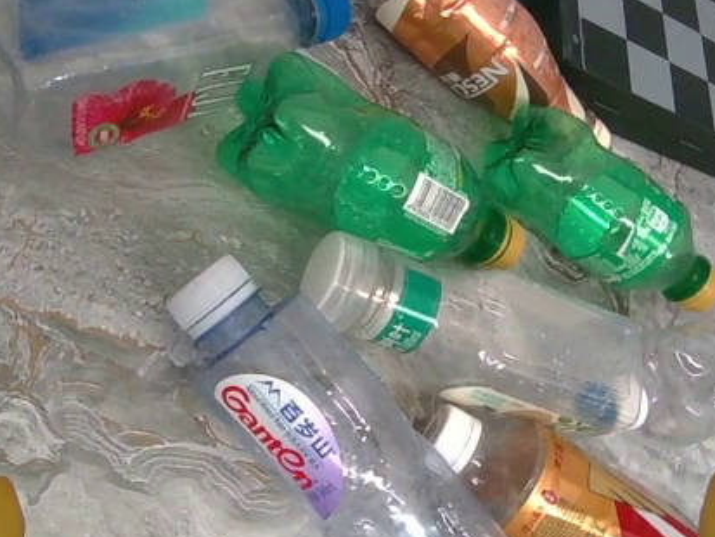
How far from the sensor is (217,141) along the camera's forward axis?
0.312m

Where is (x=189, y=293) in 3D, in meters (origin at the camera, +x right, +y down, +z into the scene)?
(-0.061, 0.009, 0.246)

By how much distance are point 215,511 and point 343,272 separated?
0.106 m

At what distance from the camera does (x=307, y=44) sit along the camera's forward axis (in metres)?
0.322

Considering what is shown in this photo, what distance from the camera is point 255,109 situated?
0.894 feet

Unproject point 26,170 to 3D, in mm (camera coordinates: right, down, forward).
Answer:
(-131, -39, 266)

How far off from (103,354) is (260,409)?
0.232 ft

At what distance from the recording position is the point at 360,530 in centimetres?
24.7

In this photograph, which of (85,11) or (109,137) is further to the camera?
(109,137)

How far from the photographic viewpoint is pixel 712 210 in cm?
49.5

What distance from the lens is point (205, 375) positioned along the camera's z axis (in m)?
0.245

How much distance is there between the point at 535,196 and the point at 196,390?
0.196 m

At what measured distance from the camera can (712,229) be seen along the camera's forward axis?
0.487m

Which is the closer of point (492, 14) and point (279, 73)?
point (279, 73)

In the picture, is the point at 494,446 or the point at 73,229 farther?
the point at 494,446

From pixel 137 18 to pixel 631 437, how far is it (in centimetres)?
33.5

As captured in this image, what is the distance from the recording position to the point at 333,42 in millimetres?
363
